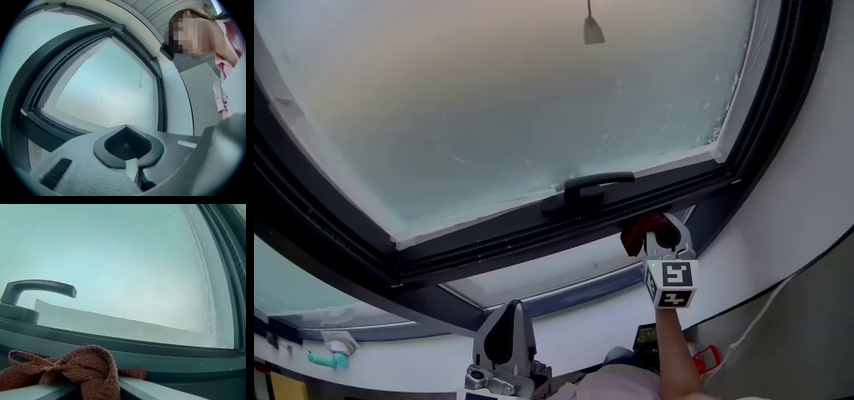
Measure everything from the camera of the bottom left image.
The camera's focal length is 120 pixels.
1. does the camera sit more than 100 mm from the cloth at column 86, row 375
No
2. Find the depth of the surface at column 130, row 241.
About 257 mm
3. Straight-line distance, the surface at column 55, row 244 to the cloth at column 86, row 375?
About 259 mm
